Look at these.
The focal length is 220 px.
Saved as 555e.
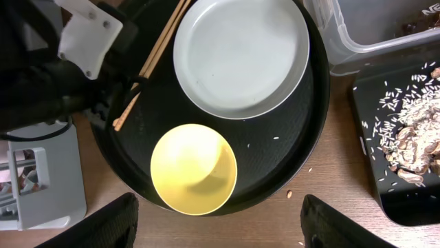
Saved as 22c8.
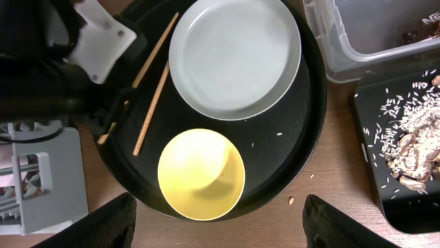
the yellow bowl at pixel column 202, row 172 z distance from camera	0.329 meters
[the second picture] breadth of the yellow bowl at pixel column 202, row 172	0.118 meters
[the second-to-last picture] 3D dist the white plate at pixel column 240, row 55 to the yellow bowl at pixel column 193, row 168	0.177 meters
